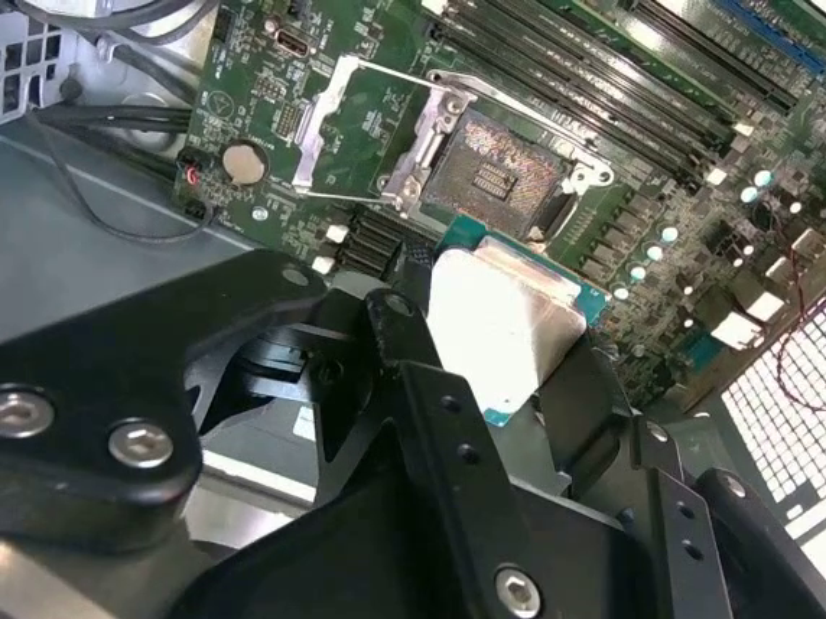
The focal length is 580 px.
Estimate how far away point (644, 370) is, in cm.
35.3
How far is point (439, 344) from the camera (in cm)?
14.6
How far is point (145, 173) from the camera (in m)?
0.30
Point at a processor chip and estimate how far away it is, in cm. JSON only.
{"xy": [493, 176], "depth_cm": 28.1}
